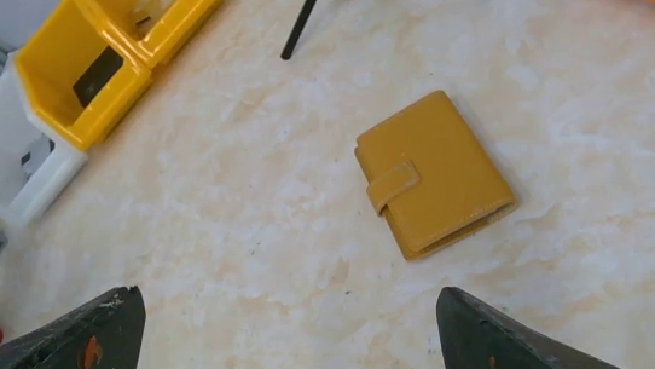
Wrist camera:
Suppose the photo fades out column by column, beginning on the right. Is the tan leather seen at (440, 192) gone before the middle of the picture? Yes
If the image were rotated a full 360 degrees, which side would the tan leather be on, left or right? Right
Sweeping sideways from the photo's centre, which direction gets you to the white bin seen at (6, 138) before you hit the edge, left or right? Left
If a pan meant to centre the white bin seen at (6, 138) went the wrong way, which edge of the view would the white bin seen at (6, 138) drift toward, left or right? Left
